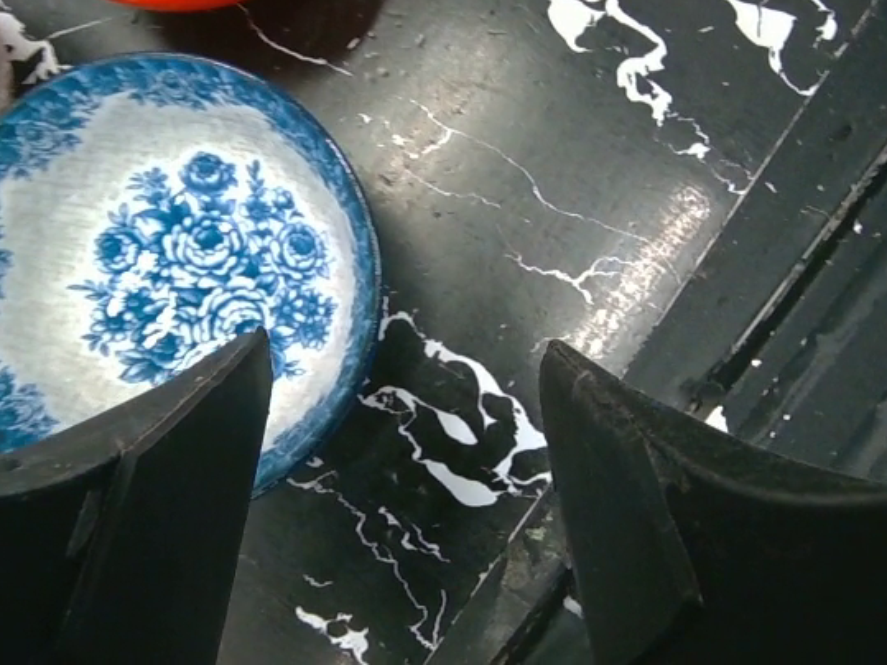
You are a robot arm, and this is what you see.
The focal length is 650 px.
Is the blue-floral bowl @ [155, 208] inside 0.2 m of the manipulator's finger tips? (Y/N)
Y
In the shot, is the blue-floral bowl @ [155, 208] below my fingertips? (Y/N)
N
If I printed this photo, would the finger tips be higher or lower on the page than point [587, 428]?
higher
